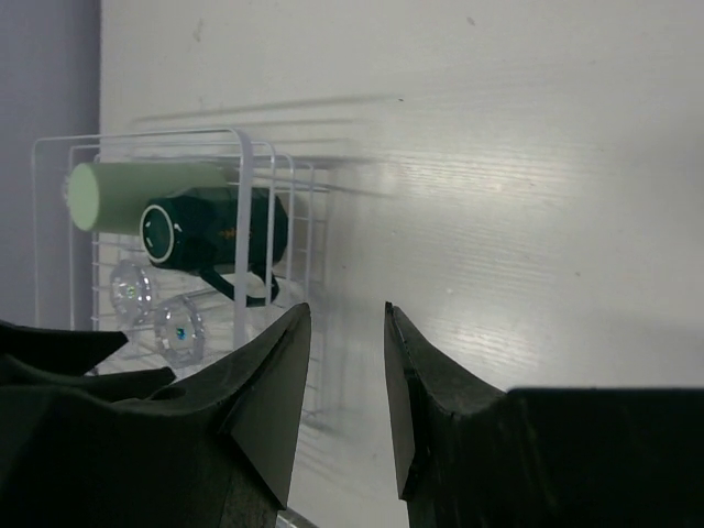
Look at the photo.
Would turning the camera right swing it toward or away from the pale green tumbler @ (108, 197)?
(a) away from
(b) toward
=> (a) away from
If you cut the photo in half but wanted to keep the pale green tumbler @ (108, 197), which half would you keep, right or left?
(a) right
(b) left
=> (b) left
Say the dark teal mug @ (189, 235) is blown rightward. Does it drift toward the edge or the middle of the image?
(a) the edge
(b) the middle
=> (b) the middle
